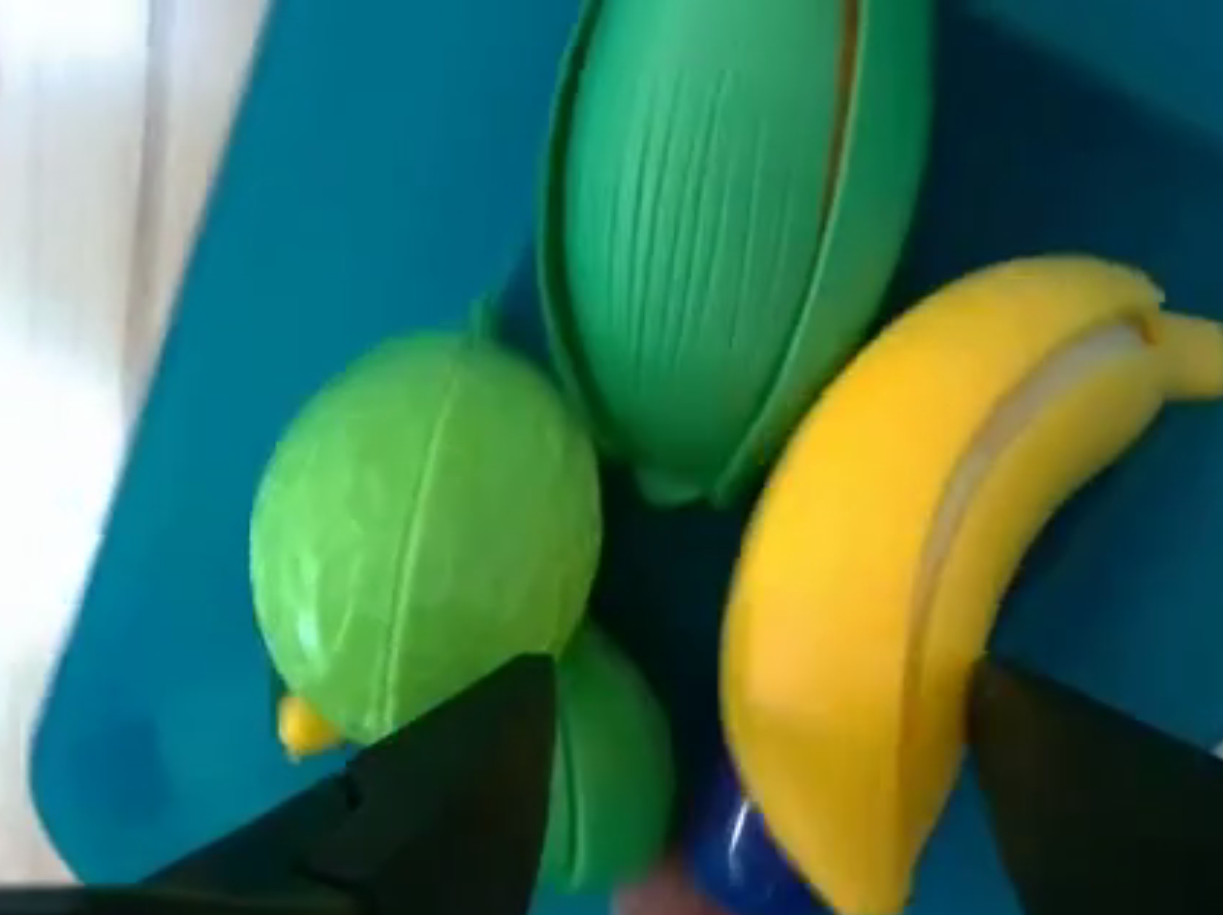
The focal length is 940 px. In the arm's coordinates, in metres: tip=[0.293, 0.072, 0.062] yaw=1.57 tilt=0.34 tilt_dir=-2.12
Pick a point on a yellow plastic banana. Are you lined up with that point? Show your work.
Yellow plastic banana: pixel (907, 582)
Spot straight below the gripper: (766, 695)
Offset right in the image ~ 0.016 m
Offset up in the image ~ 0.015 m
Image right, in the arm's axes = (cos(yaw), sin(yaw)) = (cos(1.57), sin(1.57)) = (0.001, 1.000)
Image up, in the arm's axes = (-sin(yaw), cos(yaw)) = (-1.000, 0.001)
Move = offset right * image right + offset up * image up = 0.016 * (0.001, 1.000) + 0.015 * (-1.000, 0.001) = (-0.015, 0.016) m
Target = tip + move = (0.293, 0.072) + (-0.015, 0.016) = (0.278, 0.088) m
Distance to move = sqrt((-0.015)**2 + 0.016**2) = 0.022 m
Lined up (within 0.02 m)? 0.022 >= 0.02, so no
